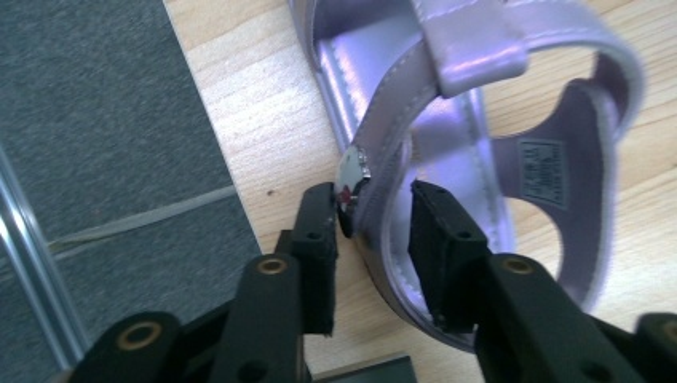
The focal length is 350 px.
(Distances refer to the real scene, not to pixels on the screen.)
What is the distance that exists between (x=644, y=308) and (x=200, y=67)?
8.00 inches

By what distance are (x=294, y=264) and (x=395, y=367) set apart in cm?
9.7

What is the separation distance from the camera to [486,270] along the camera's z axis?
7.1 centimetres

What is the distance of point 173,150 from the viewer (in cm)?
75.3

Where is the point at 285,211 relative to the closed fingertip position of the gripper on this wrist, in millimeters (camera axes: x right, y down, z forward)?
(-31, 0, 25)

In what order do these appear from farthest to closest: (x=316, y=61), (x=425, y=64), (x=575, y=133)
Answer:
(x=316, y=61)
(x=575, y=133)
(x=425, y=64)

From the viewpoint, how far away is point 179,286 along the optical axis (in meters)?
0.773

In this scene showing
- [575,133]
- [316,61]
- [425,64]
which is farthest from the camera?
[316,61]

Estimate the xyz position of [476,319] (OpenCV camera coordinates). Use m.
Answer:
(0.031, 0.028, 0.076)

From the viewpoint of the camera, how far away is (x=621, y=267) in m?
0.140

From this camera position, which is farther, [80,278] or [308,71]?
[80,278]

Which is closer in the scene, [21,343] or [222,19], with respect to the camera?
[222,19]

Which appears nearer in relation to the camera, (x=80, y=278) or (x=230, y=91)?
(x=230, y=91)

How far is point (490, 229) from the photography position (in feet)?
0.408

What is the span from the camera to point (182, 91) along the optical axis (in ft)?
2.434

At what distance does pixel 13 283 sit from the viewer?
2.566ft

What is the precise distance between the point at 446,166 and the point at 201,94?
0.318 ft

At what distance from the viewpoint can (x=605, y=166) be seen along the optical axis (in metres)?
0.080

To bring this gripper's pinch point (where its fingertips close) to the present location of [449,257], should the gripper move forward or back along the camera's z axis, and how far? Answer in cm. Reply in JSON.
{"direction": "back", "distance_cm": 4.0}

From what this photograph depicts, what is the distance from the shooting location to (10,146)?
2.487 ft

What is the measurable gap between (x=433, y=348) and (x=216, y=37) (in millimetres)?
151

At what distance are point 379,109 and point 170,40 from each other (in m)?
0.814

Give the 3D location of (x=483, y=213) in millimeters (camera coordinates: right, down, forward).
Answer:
(52, 8, 124)

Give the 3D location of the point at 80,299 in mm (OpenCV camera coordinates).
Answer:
(-590, 246, 786)

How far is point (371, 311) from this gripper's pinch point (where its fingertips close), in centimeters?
5.0

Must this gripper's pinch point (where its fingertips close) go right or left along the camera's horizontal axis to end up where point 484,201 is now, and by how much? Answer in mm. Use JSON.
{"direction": "right", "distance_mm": 42}
